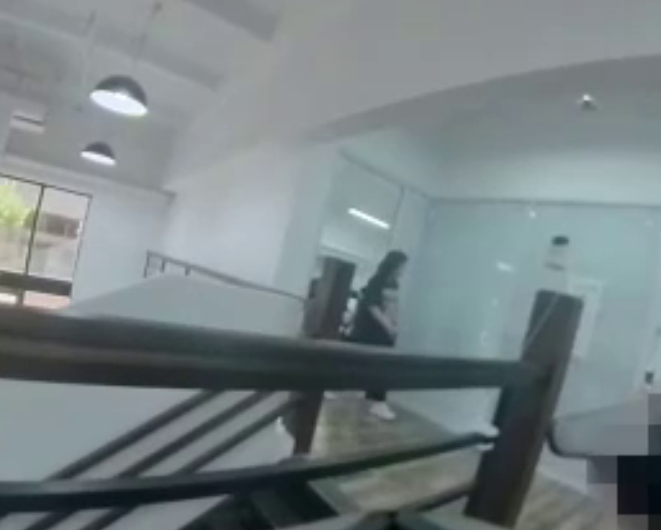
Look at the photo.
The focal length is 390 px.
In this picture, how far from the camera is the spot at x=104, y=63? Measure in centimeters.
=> 466
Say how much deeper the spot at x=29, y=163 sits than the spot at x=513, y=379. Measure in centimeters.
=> 424
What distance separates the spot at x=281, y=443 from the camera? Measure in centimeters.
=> 225
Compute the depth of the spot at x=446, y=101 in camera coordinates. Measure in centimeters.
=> 190
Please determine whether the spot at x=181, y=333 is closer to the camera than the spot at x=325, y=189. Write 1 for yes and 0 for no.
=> 1
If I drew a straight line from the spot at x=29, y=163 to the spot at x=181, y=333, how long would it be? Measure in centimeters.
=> 676
